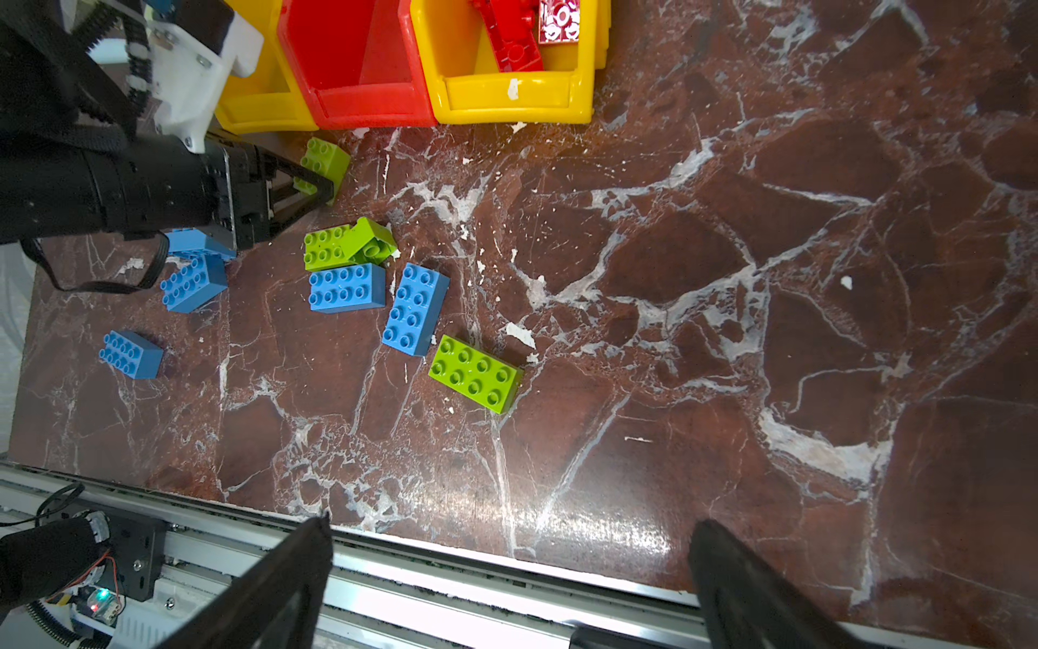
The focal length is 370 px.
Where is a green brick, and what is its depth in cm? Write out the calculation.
Location: (466, 370)
Edge pixels: (434, 357), (515, 394)
Apparent size = √((515 - 434)² + (394 - 357)²) = 89 px
Actual size ≈ 6.7 cm
Distance from the camera = focal length · actual size / apparent size = 370 · 6.7 / 89 = 27.9 cm
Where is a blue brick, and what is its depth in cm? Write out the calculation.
Location: (423, 285)
Edge pixels: (393, 303), (438, 318)
Apparent size = √((438 - 393)² + (318 - 303)²) = 47 px
Actual size ≈ 3.7 cm
Distance from the camera = focal length · actual size / apparent size = 370 · 3.7 / 47 = 29.1 cm
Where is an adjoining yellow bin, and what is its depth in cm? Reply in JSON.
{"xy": [473, 93], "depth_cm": 26.2}
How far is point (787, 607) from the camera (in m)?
0.06
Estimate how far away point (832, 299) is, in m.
0.22
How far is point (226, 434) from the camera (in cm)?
36.1
